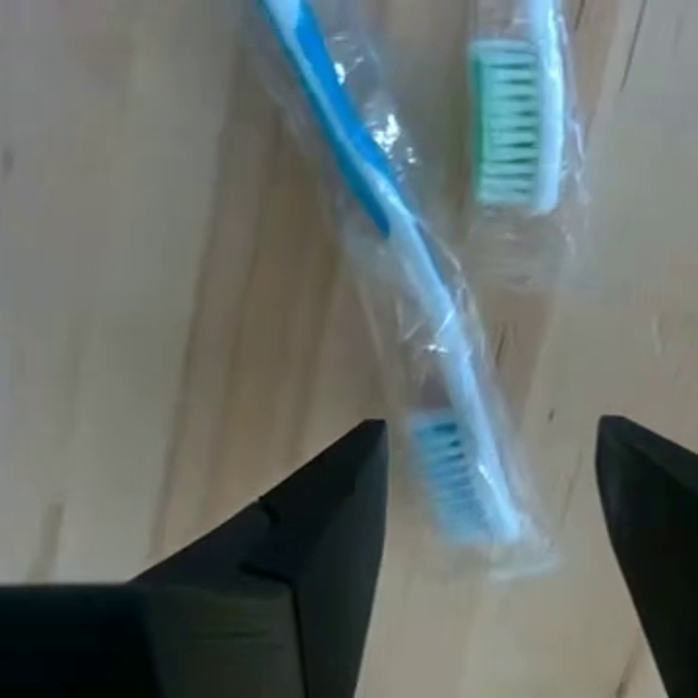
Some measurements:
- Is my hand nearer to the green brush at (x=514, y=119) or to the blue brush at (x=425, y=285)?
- The closer one is the blue brush.
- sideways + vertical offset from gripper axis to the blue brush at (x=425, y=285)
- Aligning the claw with the blue brush at (x=425, y=285) in gripper coordinates takes 1.4 cm to the left and 2.2 cm up.
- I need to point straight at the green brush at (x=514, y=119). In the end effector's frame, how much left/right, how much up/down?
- It's 0.3 cm to the right and 5.3 cm up.
